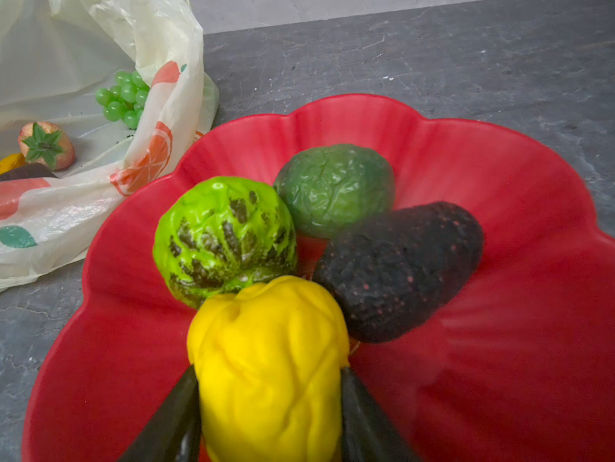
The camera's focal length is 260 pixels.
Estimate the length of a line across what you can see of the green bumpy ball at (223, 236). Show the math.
Real size ≈ 6.6 cm
Edge pixels: (155, 261), (289, 212)
Apparent size = √((289 - 155)² + (261 - 212)²) = 143 px
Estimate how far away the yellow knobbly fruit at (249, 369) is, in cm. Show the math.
Real size ≈ 4.4 cm
Edge pixels: (195, 369), (340, 369)
Apparent size = 340 - 195 = 145 px
Distance from the camera = focal length · real size / apparent size = 260 · 4.4 / 145 = 7.9 cm
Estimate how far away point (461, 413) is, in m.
0.11
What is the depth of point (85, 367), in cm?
10.6
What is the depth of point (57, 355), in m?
0.10
